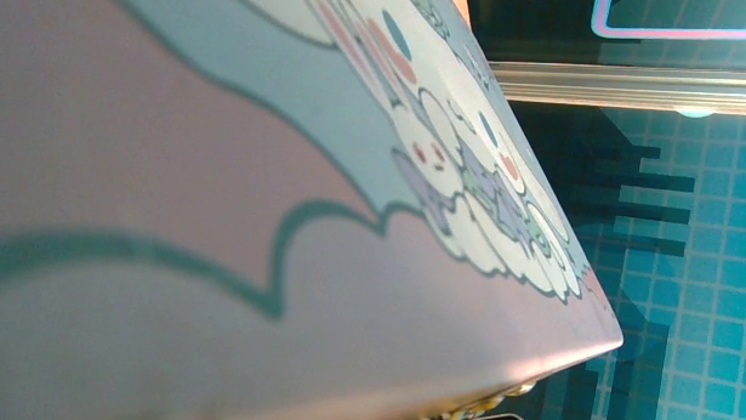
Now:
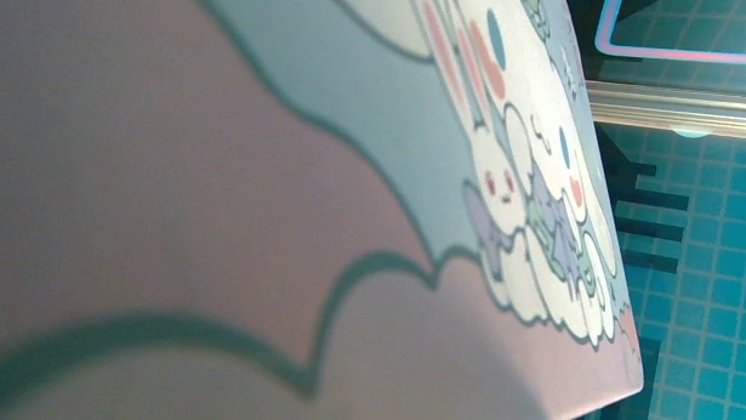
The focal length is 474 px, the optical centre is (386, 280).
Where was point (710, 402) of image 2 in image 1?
[721, 385]
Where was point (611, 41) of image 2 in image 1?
[608, 24]
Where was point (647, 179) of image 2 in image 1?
[651, 162]
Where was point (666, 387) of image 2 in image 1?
[676, 372]
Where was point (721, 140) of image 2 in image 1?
[727, 118]
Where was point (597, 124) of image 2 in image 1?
[598, 109]
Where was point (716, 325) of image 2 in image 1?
[726, 308]
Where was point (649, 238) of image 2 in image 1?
[655, 222]
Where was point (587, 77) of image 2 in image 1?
[586, 61]
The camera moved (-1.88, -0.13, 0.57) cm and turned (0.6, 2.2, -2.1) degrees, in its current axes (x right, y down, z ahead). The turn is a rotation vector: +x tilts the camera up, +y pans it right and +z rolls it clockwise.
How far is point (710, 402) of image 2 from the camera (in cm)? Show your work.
Same point in image 1: (721, 385)
Lens distortion: small
With the camera's turn undone = (721, 385) rotated by (-0.6, -2.2, 2.1) degrees = (691, 399)
Shift in x = 691 - 710 = -19 px
Pixels from centre = 691 - 386 = 305 px
Depth = (focal length · move right - pixels from centre · move ahead) / shift = (474 · (-1.88) - 305 · 0.57) / (-19) = (-891.12 - 173.85) / (-19) = -1064.97 / (-19) = 56.1 cm
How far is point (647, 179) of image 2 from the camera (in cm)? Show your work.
Same point in image 1: (651, 162)
Lens distortion: small
With the camera's turn undone = (651, 162) rotated by (-0.6, -2.2, 2.1) degrees = (631, 179)
Shift in x = 631 - 647 = -16 px
Pixels from centre = 631 - 386 = 245 px
Depth = (focal length · move right - pixels from centre · move ahead) / shift = (474 · (-1.88) - 245 · 0.57) / (-16) = (-891.12 - 139.65) / (-16) = -1030.77 / (-16) = 64.4 cm
